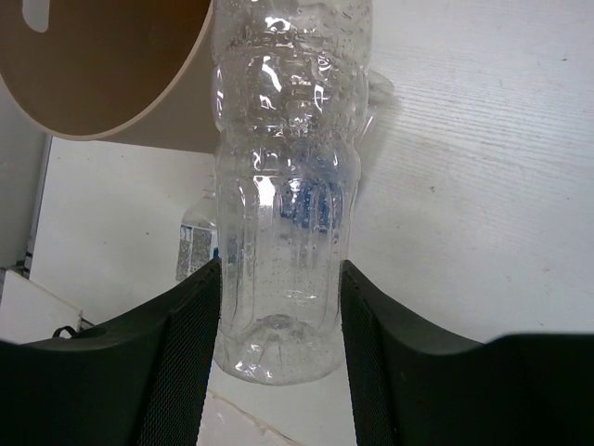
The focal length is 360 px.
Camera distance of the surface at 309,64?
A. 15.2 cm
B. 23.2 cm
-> A
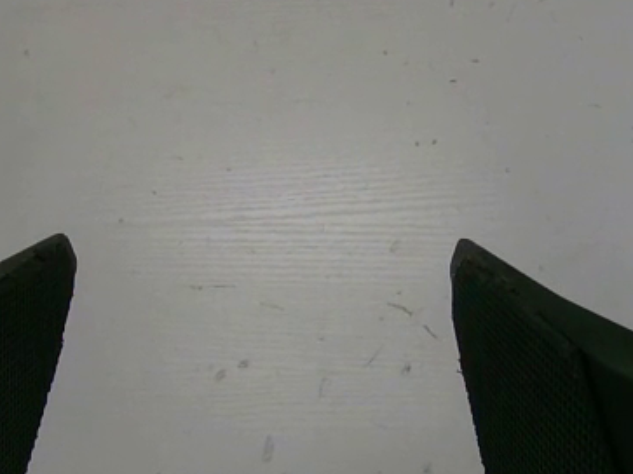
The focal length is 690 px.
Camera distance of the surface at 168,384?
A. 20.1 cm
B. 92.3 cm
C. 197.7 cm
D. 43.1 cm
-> D
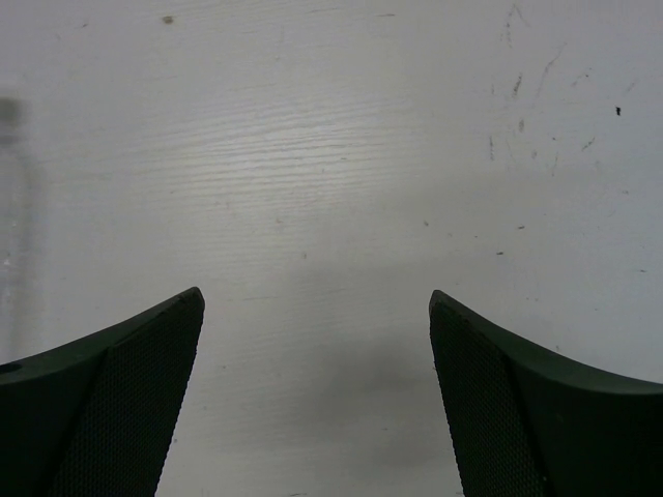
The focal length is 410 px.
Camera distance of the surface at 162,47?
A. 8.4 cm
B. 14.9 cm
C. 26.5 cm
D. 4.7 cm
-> C
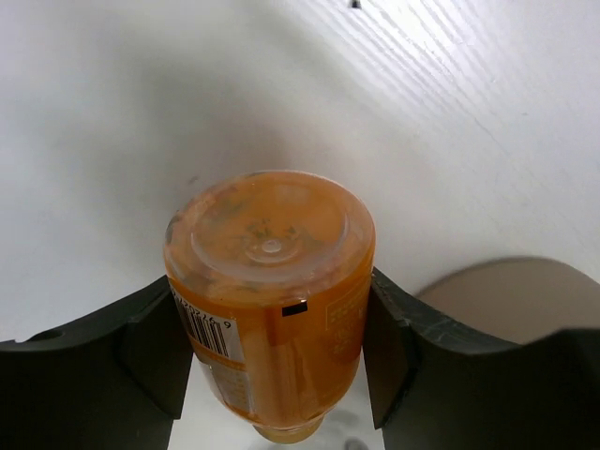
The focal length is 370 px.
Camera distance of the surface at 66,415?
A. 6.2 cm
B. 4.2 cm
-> A
